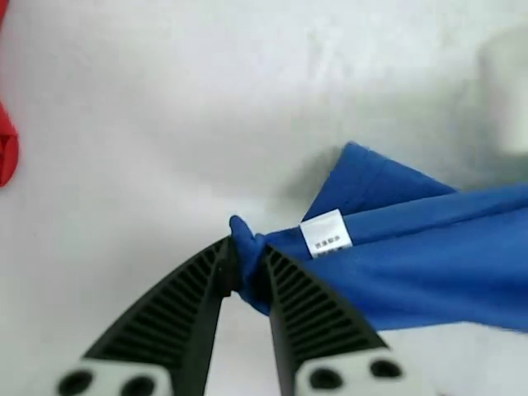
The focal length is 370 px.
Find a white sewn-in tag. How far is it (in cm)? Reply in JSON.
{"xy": [326, 233], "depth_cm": 14.8}
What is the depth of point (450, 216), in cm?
15.3
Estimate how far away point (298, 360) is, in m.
0.080
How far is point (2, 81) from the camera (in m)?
0.203
